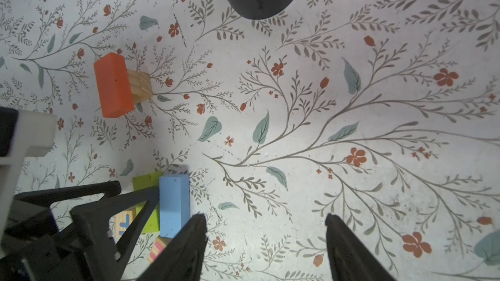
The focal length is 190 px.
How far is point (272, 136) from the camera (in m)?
0.194
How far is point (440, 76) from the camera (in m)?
0.154
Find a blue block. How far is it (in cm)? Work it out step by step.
Location: (173, 183)
Edge pixels: (159, 206), (189, 206)
Size in the image = 189 - 159 = 30 px
Real size ≈ 3.3 cm
Depth = focal length · real size / size in the image = 190 · 3.3 / 30 = 20.9 cm
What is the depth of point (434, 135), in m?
0.154
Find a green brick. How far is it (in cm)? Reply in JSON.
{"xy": [144, 181], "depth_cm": 22.0}
